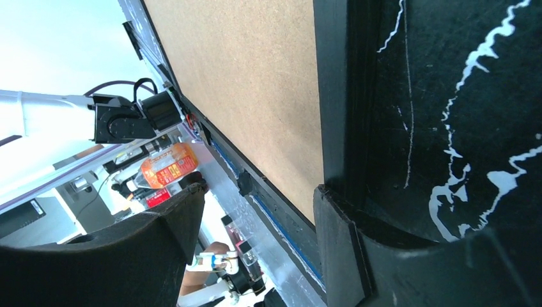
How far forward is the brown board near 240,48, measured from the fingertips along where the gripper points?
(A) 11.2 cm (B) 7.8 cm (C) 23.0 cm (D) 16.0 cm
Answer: B
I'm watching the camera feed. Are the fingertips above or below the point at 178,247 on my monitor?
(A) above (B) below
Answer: A
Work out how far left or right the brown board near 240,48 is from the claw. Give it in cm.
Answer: left: 1.1 cm
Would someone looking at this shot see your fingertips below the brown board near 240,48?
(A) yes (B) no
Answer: A
